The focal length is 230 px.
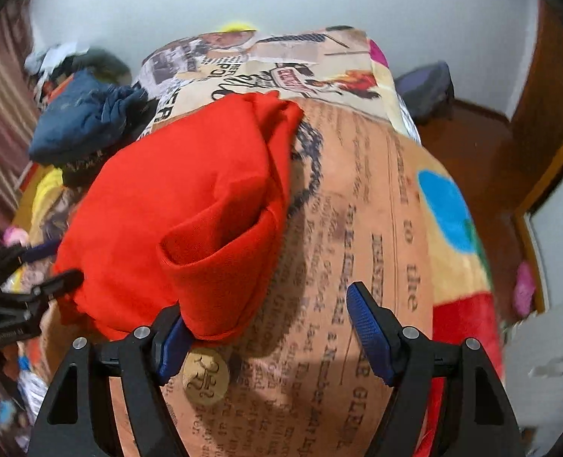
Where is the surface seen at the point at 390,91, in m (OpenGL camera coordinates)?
(0.283, 0.350, -0.477)

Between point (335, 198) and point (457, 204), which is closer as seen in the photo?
point (335, 198)

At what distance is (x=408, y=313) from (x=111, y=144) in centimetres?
49.5

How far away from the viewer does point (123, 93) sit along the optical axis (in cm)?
34.6

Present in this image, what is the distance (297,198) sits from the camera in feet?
0.62

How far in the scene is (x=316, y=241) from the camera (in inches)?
6.57

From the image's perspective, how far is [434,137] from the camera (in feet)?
3.35

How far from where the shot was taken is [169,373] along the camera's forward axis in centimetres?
6.1

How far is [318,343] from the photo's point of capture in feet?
0.41

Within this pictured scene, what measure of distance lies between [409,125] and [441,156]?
656 millimetres

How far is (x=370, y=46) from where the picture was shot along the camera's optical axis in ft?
1.62

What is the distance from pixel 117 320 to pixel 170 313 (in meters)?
0.07

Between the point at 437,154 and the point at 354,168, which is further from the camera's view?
the point at 437,154

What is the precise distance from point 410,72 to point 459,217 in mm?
1295

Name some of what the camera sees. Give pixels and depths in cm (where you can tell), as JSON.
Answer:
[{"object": "garment", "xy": [184, 211]}, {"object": "dark bag", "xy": [427, 86], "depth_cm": 91.0}]

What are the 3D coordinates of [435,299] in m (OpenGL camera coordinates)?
(0.112, -0.052, -0.138)

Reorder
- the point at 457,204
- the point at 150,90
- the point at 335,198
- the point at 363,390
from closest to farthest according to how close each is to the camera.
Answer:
the point at 363,390
the point at 335,198
the point at 457,204
the point at 150,90

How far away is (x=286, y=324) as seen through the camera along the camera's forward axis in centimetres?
13.2
